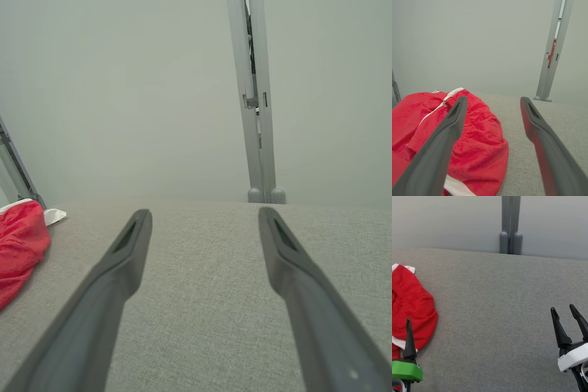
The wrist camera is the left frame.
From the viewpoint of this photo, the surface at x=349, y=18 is 20.8 inches away.
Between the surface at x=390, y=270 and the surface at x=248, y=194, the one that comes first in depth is the surface at x=390, y=270.
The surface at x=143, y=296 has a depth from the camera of 11.8 inches.
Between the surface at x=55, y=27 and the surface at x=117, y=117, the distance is 12.6 inches.
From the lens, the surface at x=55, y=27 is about 31.6 inches away.
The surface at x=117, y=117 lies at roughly 34.1 inches from the camera.
